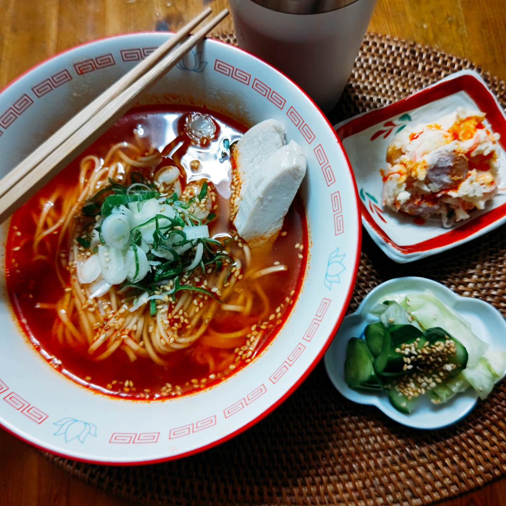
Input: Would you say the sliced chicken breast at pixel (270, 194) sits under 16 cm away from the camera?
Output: nope
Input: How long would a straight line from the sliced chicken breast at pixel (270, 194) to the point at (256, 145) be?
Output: 3 cm
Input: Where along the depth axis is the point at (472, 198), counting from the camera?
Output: 29 cm
